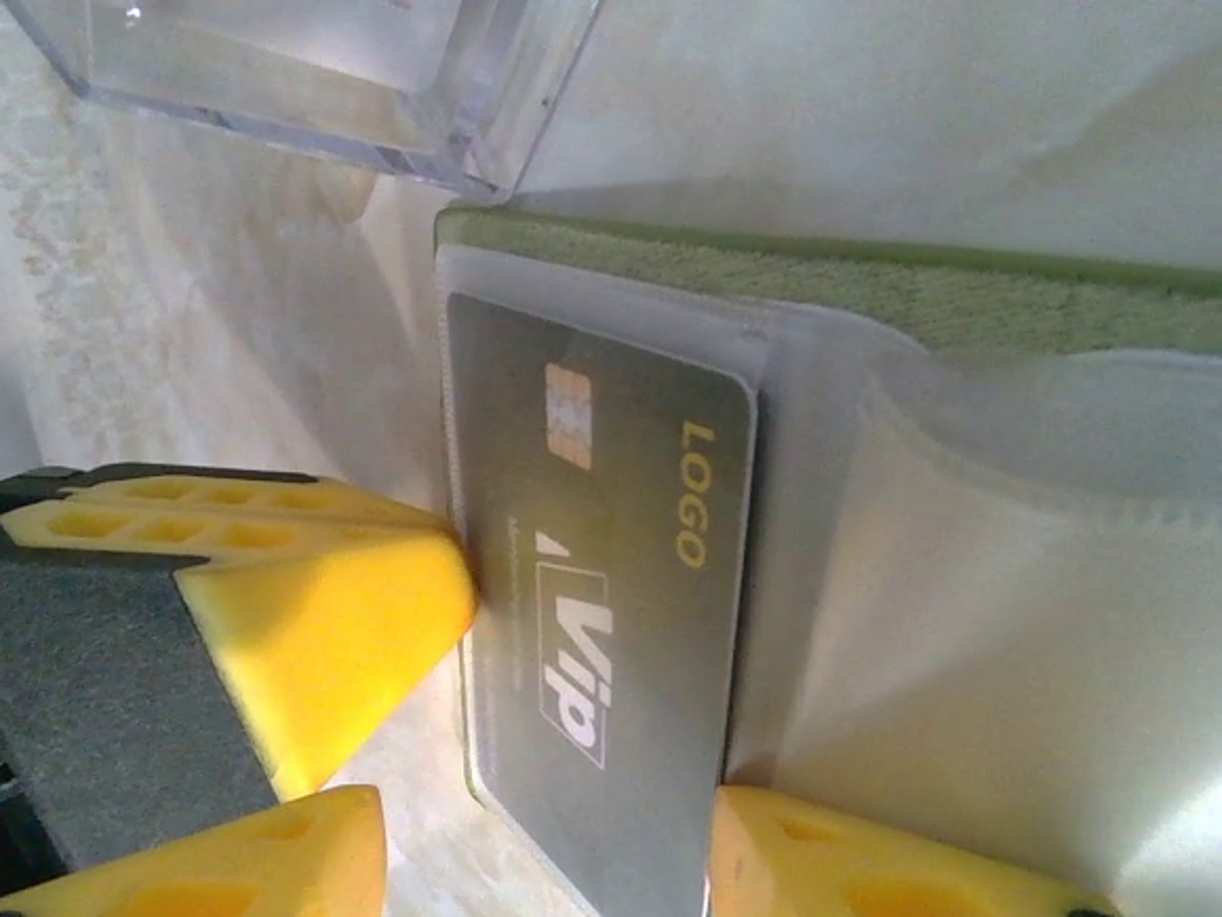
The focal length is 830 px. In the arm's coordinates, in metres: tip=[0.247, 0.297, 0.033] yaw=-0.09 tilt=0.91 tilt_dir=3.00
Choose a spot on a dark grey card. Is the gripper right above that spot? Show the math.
Dark grey card: at (612, 633)
Going straight down, the gripper lands at: (644, 774)
Error right in the image ≈ -0.007 m
Error up in the image ≈ 0.016 m
Image right, in the arm's axes = (cos(yaw), sin(yaw)) = (cos(-0.09), sin(-0.09)) = (0.996, -0.090)
Image up, in the arm's axes = (-sin(yaw), cos(yaw)) = (0.090, 0.996)
Move = error right × image right + error up × image up = -0.007 × (0.996, -0.090) + 0.016 × (0.090, 0.996) = (-0.006, 0.017) m
Target = tip + move = (0.247, 0.297) + (-0.006, 0.017) = (0.241, 0.314) m
Distance to move = √((-0.006)² + 0.017²) = 0.018 m
Lined up (within 0.02 m)? 0.018 < 0.02, so yes
